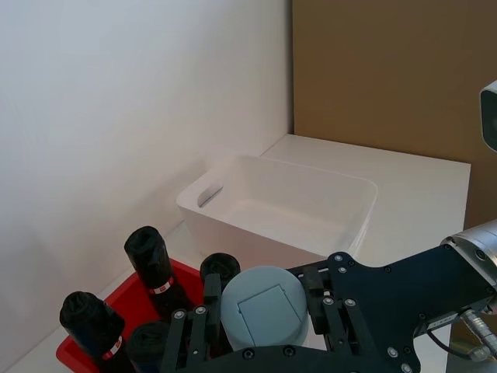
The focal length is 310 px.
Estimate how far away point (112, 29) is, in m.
0.432
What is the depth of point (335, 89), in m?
0.831
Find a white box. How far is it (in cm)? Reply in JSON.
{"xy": [265, 211], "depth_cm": 64.1}
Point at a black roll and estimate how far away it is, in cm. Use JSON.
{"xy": [94, 324], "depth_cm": 30.1}
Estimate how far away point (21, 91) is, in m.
0.356
